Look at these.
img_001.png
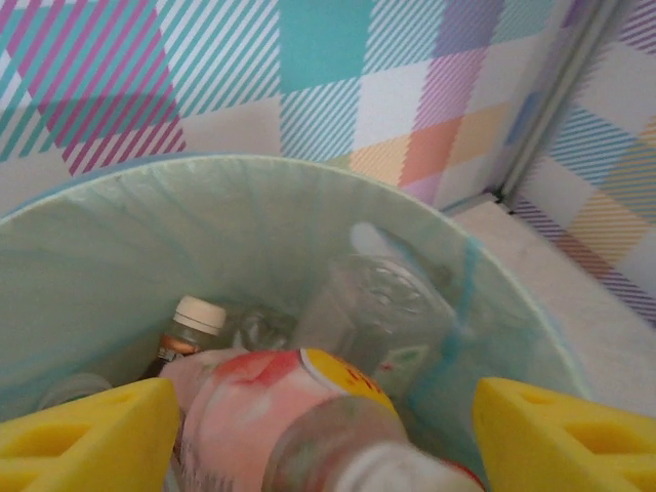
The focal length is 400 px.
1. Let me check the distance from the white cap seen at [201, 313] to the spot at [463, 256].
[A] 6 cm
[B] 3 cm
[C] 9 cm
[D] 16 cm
D
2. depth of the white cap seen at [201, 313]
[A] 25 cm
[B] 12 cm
A
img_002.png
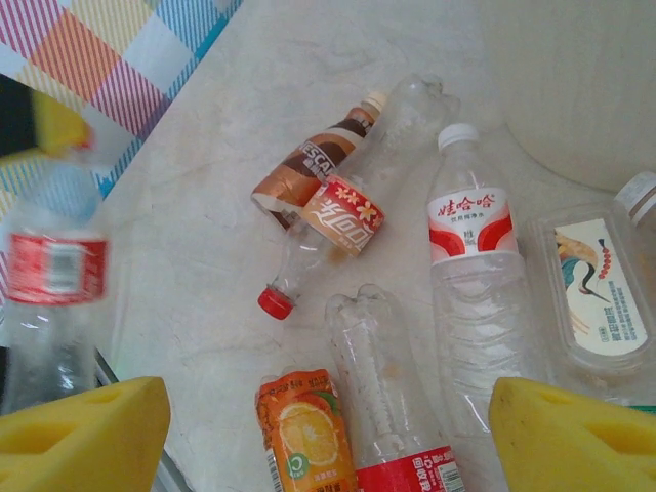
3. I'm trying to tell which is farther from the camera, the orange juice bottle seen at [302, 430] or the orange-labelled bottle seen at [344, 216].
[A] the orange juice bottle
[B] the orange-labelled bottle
B
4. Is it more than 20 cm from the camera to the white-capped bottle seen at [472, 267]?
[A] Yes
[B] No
A
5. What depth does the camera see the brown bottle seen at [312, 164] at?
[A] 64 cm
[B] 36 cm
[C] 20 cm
B
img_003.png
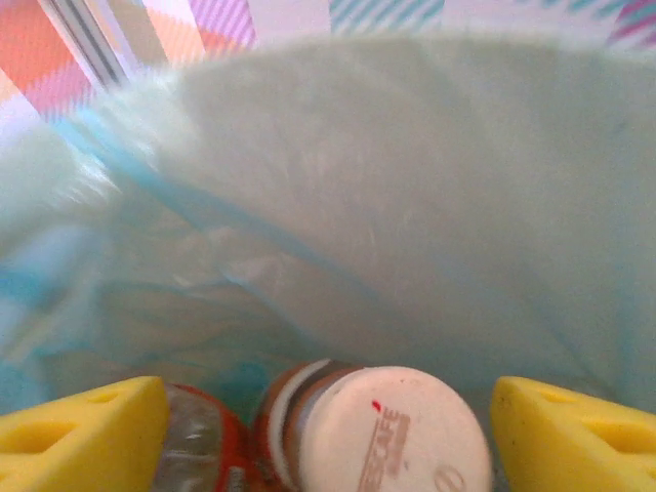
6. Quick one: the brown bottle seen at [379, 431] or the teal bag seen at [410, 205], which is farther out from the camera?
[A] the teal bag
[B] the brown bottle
A
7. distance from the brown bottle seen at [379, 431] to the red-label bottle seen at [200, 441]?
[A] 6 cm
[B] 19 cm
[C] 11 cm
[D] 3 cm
C
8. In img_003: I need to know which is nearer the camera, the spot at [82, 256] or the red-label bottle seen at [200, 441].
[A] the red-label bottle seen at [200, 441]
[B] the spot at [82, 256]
B
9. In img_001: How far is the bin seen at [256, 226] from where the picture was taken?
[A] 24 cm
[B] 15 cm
A
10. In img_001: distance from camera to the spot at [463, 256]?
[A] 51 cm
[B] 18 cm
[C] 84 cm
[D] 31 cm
B
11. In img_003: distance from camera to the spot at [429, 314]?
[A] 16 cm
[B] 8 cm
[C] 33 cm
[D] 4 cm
A
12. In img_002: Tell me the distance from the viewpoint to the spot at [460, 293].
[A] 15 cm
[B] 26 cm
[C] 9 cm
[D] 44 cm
B
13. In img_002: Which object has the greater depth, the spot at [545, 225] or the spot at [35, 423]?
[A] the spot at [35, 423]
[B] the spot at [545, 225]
B
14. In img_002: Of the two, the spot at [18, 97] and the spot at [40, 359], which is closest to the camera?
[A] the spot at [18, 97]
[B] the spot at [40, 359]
A
